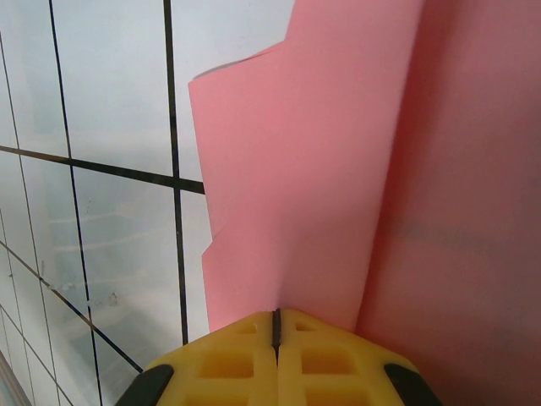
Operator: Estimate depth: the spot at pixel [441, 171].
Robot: 2.4 inches
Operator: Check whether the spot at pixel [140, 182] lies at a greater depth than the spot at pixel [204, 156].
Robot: Yes
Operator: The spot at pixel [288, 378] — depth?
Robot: 2.3 inches
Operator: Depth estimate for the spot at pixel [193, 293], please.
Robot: 4.9 inches
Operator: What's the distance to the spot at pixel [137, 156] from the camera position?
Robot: 5.2 inches
